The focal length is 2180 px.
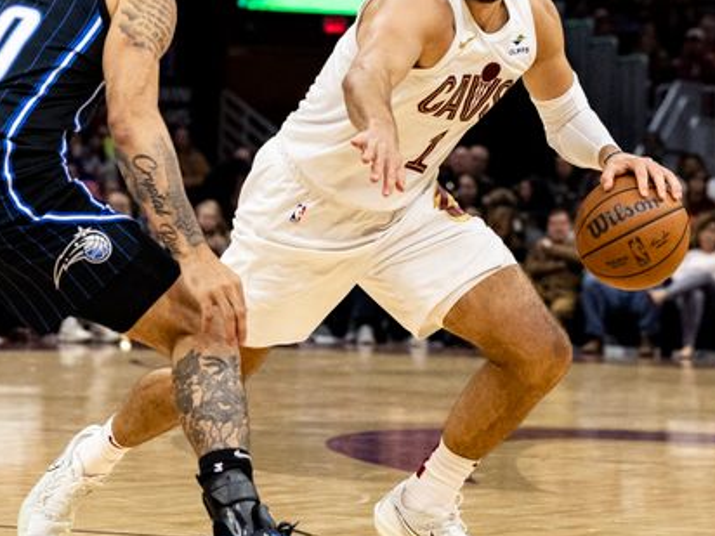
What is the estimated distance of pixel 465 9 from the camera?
5.62 metres

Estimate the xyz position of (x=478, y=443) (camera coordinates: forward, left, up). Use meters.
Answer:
(5.71, -0.31, -0.46)

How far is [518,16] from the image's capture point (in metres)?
5.74

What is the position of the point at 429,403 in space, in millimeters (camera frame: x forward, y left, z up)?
(11859, -391, -735)

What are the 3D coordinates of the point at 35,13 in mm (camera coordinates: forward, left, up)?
(4799, 713, 565)

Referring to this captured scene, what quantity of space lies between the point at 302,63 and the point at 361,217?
19.2 meters

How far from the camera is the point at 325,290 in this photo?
230 inches

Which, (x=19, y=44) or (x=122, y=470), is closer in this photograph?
(x=19, y=44)

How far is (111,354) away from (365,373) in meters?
2.24

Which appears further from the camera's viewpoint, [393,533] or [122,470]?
[122,470]

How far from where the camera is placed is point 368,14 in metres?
5.54

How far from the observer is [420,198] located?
5859mm

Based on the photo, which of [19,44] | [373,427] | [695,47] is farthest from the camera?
[695,47]

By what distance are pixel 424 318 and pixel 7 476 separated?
2.34 meters

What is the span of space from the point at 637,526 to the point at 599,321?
11.0m

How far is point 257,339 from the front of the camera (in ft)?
19.3

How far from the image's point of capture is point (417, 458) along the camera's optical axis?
866 cm

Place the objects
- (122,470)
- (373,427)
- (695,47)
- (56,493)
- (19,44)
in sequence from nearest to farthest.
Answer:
(19,44) → (56,493) → (122,470) → (373,427) → (695,47)

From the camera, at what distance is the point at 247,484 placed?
4.49 m

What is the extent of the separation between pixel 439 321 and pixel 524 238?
12.7 m

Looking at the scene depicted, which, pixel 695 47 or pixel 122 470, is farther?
pixel 695 47

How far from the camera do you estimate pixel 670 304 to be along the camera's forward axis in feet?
57.5

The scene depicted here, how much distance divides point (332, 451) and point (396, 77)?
12.0 ft
